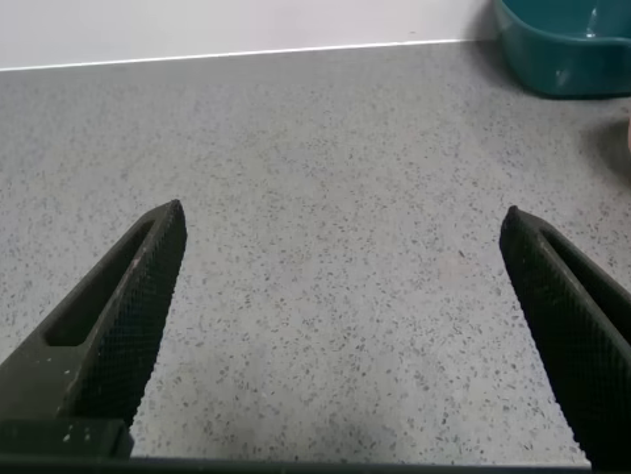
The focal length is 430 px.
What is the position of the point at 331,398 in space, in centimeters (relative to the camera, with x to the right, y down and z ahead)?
(1.0, 9.9, 26.1)

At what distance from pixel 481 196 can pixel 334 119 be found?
0.186 m

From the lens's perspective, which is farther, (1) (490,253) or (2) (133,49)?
(2) (133,49)

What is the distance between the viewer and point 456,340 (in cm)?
28.6

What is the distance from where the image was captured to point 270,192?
0.395 m

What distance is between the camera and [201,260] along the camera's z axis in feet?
1.121

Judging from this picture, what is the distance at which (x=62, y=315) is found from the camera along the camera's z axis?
0.079 m

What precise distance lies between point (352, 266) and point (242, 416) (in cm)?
13.6

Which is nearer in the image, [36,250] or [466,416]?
[466,416]

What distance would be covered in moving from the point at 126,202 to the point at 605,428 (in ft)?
1.297

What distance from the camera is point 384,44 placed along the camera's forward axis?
1.979 ft

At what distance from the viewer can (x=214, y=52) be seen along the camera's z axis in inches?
23.39

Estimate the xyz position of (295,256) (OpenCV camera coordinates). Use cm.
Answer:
(-1.6, 1.5, 34.1)

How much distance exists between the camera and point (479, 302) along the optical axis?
1.005 feet

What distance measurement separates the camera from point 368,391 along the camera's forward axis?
0.865 ft

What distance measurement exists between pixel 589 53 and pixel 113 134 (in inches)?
20.13

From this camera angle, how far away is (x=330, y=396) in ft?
0.860

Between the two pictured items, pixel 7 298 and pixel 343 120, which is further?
pixel 343 120

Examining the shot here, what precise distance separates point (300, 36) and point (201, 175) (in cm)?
29.3

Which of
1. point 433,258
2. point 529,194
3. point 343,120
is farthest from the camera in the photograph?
point 343,120

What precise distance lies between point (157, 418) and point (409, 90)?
0.442m

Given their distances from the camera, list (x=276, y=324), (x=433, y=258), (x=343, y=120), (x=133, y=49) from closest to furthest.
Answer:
(x=276, y=324)
(x=433, y=258)
(x=343, y=120)
(x=133, y=49)

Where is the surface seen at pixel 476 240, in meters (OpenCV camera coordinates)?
(0.130, 0.003, 0.347)
